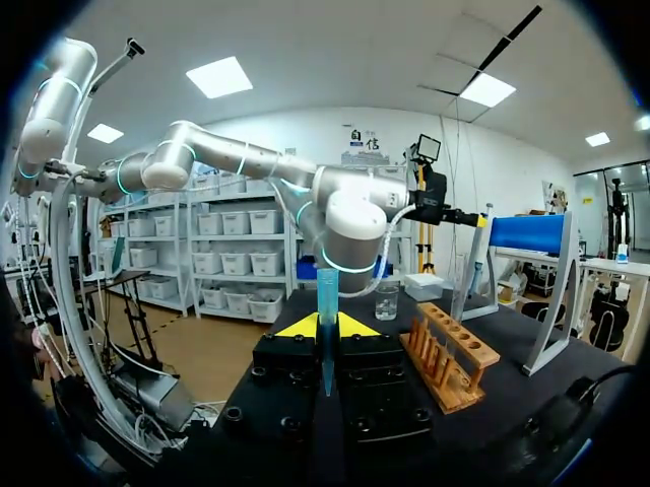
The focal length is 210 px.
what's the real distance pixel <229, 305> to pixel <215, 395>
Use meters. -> 1.293
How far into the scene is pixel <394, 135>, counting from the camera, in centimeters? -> 247.1
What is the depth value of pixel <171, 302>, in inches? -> 80.8
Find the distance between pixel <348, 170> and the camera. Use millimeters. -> 423
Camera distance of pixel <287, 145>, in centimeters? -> 249.7
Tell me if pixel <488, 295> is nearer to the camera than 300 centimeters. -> Yes
